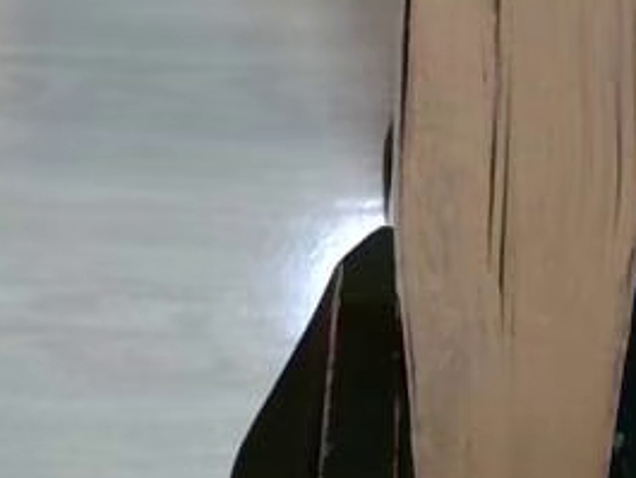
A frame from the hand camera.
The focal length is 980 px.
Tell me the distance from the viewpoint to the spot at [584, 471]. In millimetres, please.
I'd say 67 millimetres.
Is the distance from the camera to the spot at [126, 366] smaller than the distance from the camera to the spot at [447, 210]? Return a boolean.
False
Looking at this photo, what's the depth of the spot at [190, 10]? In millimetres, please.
About 600 millimetres from the camera.
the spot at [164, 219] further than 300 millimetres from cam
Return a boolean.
True
